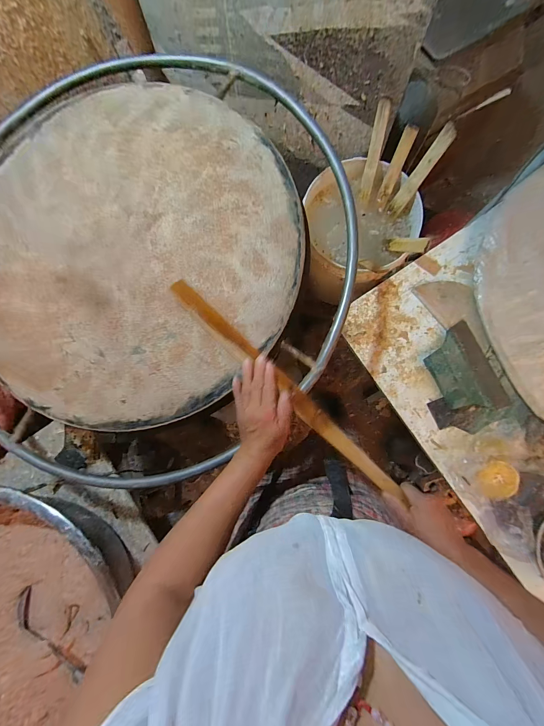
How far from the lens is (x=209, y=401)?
1.594ft

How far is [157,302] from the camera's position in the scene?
19.87 inches

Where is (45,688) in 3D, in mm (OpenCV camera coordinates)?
(-465, 669, 596)

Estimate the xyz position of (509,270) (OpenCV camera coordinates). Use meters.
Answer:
(0.505, -0.197, 0.616)

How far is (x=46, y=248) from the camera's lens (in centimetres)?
52.9

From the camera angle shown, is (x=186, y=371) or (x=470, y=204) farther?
(x=470, y=204)

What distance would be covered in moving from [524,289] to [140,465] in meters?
1.430

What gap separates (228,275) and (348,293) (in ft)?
0.686

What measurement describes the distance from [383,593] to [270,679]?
0.349 feet

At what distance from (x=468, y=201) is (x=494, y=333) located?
112.4 centimetres

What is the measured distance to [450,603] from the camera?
22.1cm

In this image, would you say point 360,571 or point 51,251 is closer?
point 360,571

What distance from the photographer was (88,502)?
69.5cm

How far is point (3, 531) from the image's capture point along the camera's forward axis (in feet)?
2.068

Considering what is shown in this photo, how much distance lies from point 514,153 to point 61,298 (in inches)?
66.73

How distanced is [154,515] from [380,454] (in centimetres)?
96.9

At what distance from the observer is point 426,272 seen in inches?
26.80

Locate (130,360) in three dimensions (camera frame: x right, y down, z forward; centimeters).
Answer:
(-24.4, -0.5, 50.1)

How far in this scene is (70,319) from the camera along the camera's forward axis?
1.693 feet

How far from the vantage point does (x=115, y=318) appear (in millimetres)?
509

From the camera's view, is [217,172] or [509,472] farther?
[509,472]

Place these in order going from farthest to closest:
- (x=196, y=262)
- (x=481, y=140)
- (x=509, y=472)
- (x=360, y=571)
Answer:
(x=481, y=140), (x=509, y=472), (x=196, y=262), (x=360, y=571)

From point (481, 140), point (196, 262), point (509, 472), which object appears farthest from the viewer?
point (481, 140)
